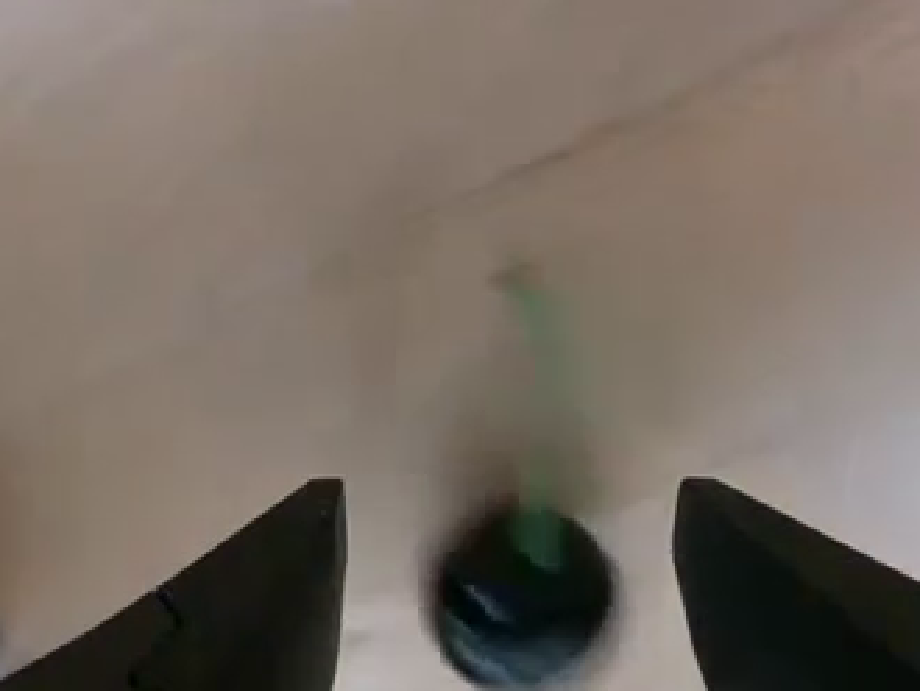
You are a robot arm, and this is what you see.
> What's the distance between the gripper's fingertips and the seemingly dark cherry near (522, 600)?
about 1.7 centimeters
